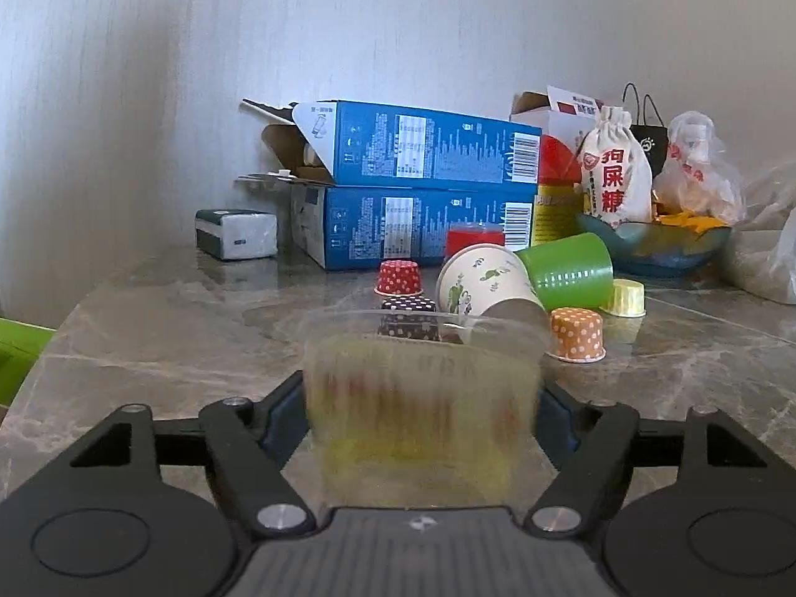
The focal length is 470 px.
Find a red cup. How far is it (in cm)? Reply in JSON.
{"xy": [398, 276], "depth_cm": 45.8}
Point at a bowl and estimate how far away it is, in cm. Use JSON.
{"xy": [655, 251], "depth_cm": 55.5}
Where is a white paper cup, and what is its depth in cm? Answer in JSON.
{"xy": [485, 282], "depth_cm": 29.1}
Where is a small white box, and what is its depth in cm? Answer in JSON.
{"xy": [225, 234], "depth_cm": 59.0}
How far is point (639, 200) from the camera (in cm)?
57.9
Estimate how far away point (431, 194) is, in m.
0.59
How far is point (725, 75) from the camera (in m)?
0.82
